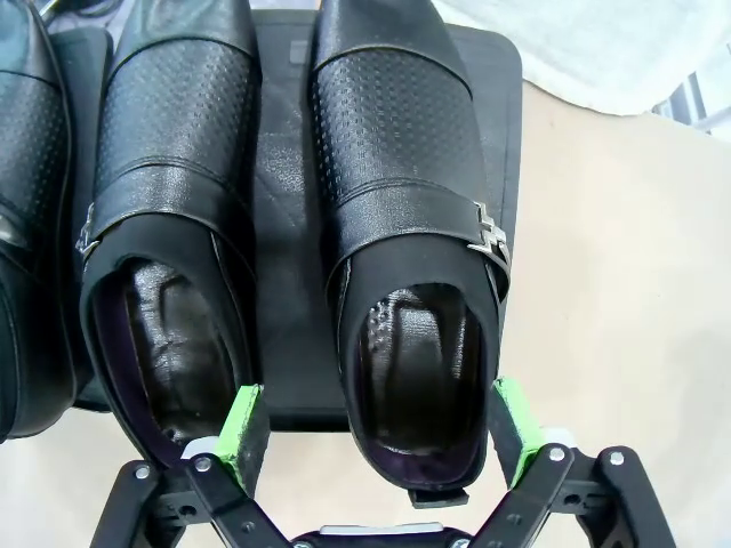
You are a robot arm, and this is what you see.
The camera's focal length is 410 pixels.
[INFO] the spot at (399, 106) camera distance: 156 mm
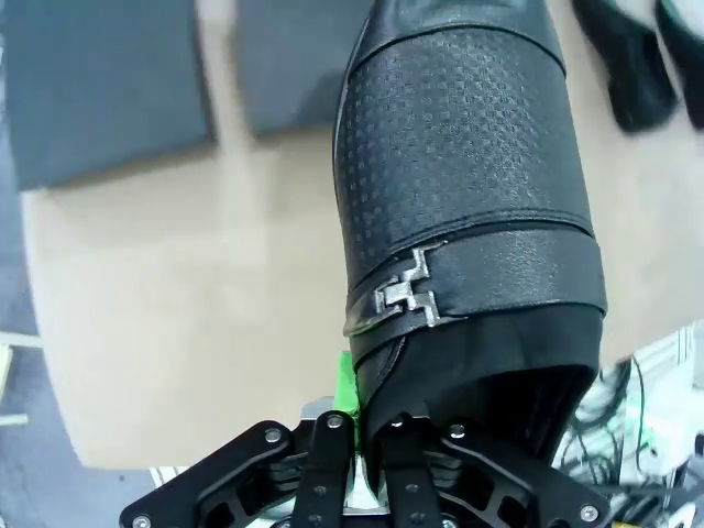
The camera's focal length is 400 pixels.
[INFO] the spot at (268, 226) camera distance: 377 mm
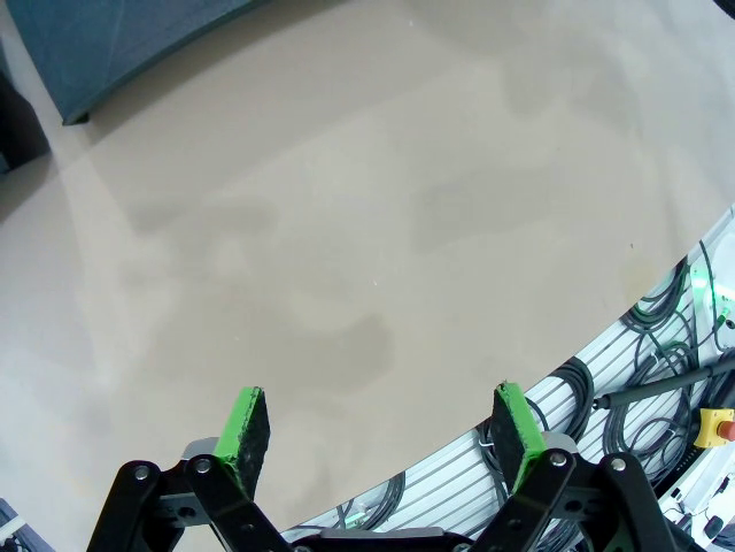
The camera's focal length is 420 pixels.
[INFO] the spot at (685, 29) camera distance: 280 mm
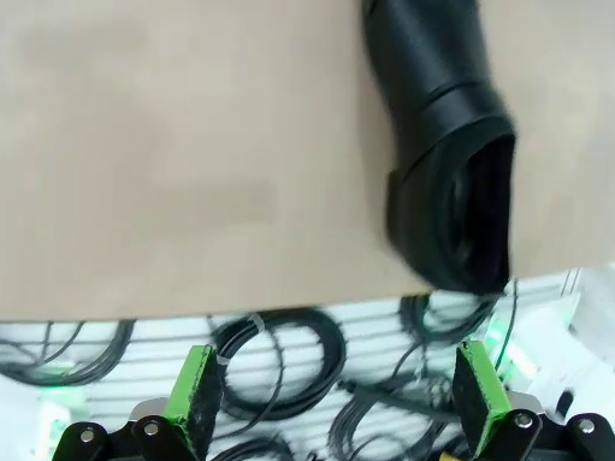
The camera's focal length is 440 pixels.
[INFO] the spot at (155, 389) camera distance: 497 mm
